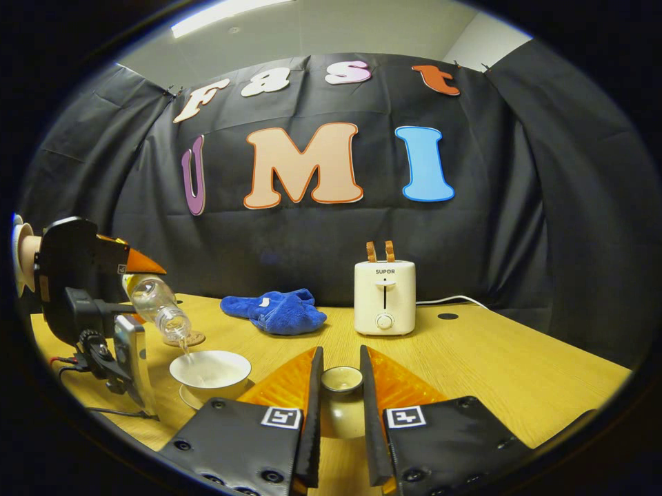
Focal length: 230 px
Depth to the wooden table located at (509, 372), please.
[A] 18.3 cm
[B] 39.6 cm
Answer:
[A]
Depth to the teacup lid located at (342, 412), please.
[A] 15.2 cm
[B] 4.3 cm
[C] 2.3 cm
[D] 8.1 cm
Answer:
[D]
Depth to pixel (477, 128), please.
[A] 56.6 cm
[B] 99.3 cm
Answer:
[A]
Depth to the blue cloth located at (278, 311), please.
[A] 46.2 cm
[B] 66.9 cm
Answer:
[A]
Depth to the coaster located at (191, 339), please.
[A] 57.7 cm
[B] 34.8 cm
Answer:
[B]
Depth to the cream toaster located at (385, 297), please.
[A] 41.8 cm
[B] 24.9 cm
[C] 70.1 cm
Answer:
[A]
